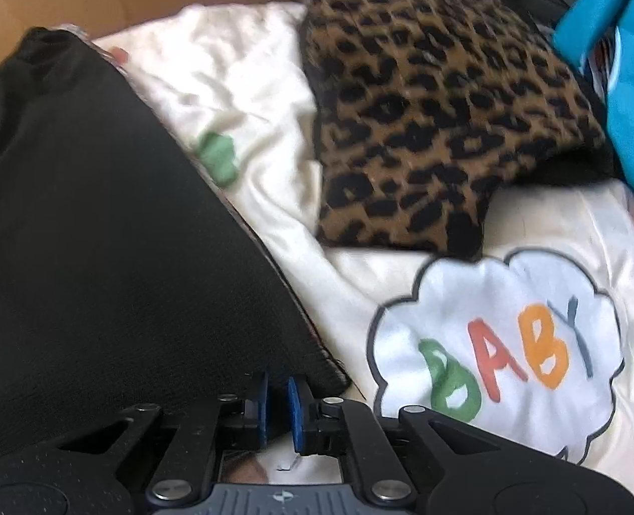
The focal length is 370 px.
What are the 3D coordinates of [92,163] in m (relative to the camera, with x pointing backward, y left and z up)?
(-0.222, 0.154, 0.070)

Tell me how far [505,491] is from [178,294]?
0.163 metres

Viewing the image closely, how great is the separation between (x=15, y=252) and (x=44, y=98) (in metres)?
0.193

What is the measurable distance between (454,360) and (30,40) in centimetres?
52.8

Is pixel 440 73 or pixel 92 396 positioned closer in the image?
pixel 92 396

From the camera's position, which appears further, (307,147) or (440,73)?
(307,147)

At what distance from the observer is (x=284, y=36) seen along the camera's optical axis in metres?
0.303

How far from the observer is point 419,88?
20.0 cm

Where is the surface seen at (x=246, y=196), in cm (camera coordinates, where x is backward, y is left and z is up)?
(-21.8, 4.1, 3.7)

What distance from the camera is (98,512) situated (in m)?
0.040

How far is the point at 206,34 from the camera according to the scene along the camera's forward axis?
1.029ft

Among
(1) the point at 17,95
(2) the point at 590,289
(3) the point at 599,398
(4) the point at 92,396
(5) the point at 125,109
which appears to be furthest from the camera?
(1) the point at 17,95

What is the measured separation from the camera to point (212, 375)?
0.146m

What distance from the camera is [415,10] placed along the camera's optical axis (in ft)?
0.674

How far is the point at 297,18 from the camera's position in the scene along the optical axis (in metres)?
0.333

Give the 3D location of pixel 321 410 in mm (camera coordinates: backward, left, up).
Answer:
(-98, -2, -42)

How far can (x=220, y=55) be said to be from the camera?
11.78 inches

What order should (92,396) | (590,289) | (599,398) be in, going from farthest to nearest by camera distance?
1. (590,289)
2. (599,398)
3. (92,396)

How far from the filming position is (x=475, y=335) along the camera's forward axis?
0.180 metres

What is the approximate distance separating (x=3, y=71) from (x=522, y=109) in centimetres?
51.9

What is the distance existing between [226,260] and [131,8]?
44.4cm

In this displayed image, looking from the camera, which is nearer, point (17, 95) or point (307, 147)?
point (307, 147)

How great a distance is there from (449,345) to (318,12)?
0.222m
